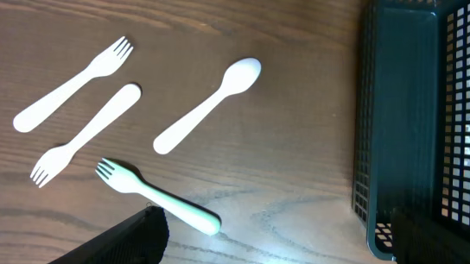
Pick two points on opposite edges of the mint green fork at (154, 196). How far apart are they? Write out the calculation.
Real size ≈ 15.9 cm
Edges: (97, 166), (218, 231)
Apparent size = √((218 - 97)² + (231 - 166)²) = 137 px
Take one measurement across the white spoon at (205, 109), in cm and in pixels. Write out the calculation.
Real size ≈ 15.9 cm
Edges: (160, 153), (257, 60)
Apparent size = √((257 - 160)² + (153 - 60)²) = 134 px
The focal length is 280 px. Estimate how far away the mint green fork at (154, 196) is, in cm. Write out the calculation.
Depth = focal length × real size / apparent size = 280 × 15.9 / 137 = 32.5 cm
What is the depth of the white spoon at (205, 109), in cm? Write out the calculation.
Depth = focal length × real size / apparent size = 280 × 15.9 / 134 = 33.2 cm
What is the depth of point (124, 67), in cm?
33.1
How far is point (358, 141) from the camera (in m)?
0.334
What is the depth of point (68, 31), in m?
0.329
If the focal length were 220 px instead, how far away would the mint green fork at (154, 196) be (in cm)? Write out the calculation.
Depth = focal length × real size / apparent size = 220 × 15.9 / 137 = 25.5 cm
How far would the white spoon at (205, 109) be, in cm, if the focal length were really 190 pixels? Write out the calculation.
Depth = focal length × real size / apparent size = 190 × 15.9 / 134 = 22.5 cm
